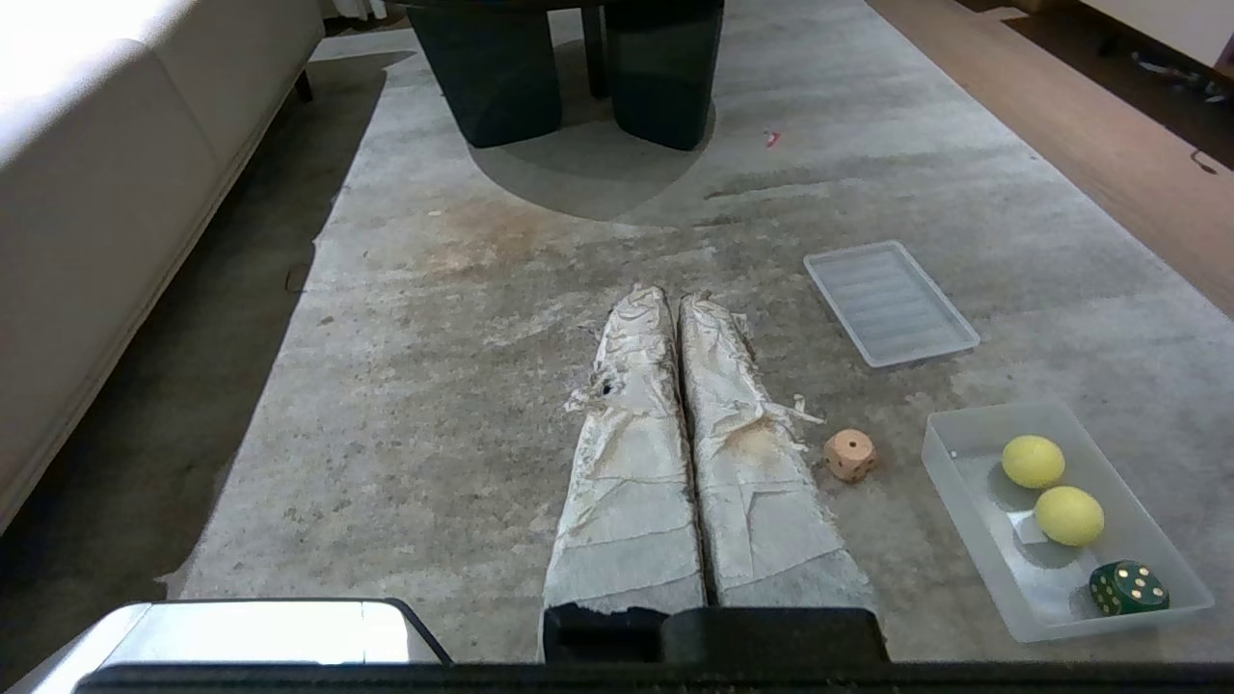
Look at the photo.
Which of the dark green die @ (1128, 588) or the pinkish-beige die @ (848, 454) sits with a smaller gap to the image's lower border?
A. the dark green die B. the pinkish-beige die
A. the dark green die
If a tool must reach the pinkish-beige die @ (848, 454) from the side not facing the dark green die @ (1128, 588), is that left or right, from the camera's view?
A. left B. right
A. left
If the left and right halves of the photo were swapped, would the dark green die @ (1128, 588) end up in the left half?
A. no B. yes
B. yes
